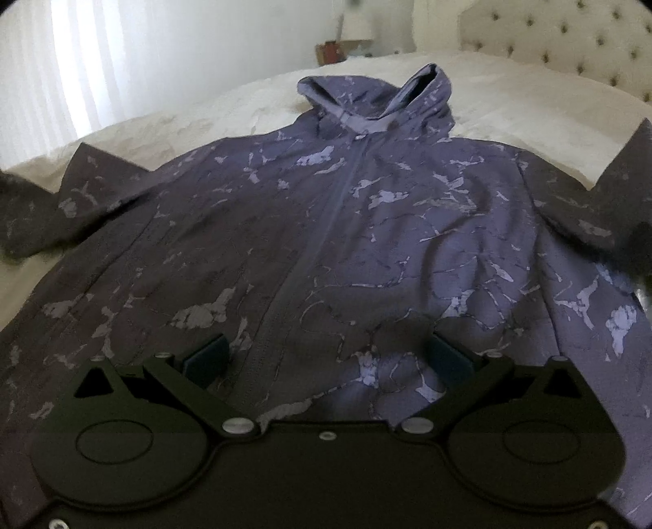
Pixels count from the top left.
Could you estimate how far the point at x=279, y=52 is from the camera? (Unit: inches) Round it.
50 inches
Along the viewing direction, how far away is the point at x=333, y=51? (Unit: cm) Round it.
128 centimeters
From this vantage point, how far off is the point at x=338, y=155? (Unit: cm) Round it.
28 centimeters
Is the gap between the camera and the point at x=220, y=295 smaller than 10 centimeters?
nope
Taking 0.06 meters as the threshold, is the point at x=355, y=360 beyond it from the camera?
yep
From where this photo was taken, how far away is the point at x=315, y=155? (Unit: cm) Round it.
29 centimeters
